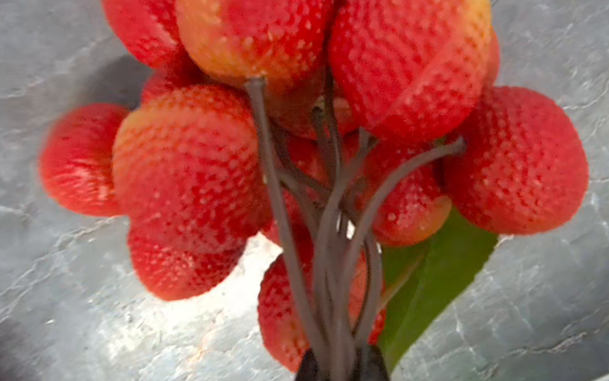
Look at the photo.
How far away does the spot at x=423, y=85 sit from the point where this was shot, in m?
0.079 m
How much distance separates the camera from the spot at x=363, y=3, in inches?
3.2 in
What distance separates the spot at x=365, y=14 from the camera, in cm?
8.2 cm
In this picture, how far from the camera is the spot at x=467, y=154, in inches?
4.0 in
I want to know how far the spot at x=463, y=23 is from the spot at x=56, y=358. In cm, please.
20.5 cm
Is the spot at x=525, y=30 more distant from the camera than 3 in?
yep
